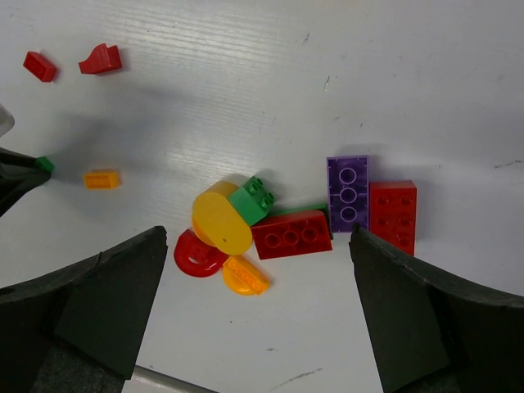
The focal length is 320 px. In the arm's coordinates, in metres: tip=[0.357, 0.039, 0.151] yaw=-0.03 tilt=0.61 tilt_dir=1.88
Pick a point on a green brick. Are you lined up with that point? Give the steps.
Green brick: at (251, 201)
Where the gripper would land, going straight down: (301, 168)
Offset right in the image ~ -0.036 m
Offset up in the image ~ -0.022 m
Image right, in the arm's axes = (cos(yaw), sin(yaw)) = (cos(-0.03), sin(-0.03)) = (1.000, -0.030)
Image up, in the arm's axes = (-sin(yaw), cos(yaw)) = (0.030, 1.000)
Move = offset right * image right + offset up * image up = -0.036 * (1.000, -0.030) + (-0.022) * (0.030, 1.000) = (-0.037, -0.021) m
New position = tip + move = (0.357, 0.039) + (-0.037, -0.021) = (0.320, 0.018) m
Distance to move = sqrt((-0.037)**2 + (-0.021)**2) = 0.043 m
Lined up (within 0.02 m)? 0.043 >= 0.02, so no
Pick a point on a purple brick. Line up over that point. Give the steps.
Purple brick: at (348, 184)
Where the gripper would land, going straight down: (301, 168)
Offset right in the image ~ 0.040 m
Offset up in the image ~ -0.007 m
Image right, in the arm's axes = (cos(yaw), sin(yaw)) = (cos(-0.03), sin(-0.03)) = (1.000, -0.030)
Image up, in the arm's axes = (-sin(yaw), cos(yaw)) = (0.030, 1.000)
Move = offset right * image right + offset up * image up = 0.040 * (1.000, -0.030) + (-0.007) * (0.030, 1.000) = (0.040, -0.008) m
New position = tip + move = (0.357, 0.039) + (0.040, -0.008) = (0.397, 0.031) m
Distance to move = sqrt(0.040**2 + (-0.008)**2) = 0.041 m
Lined up before the move (within 0.02 m)? 0.041 >= 0.02, so no
